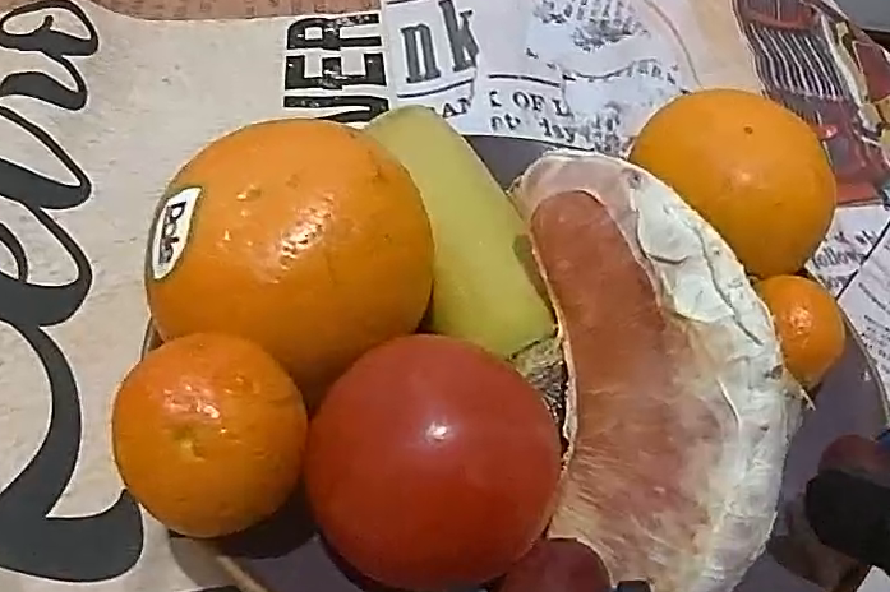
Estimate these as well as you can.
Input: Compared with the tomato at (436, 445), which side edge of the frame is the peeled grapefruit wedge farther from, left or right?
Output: Left
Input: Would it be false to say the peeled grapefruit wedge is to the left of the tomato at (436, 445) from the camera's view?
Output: Yes
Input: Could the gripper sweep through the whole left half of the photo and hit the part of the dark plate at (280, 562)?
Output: Yes
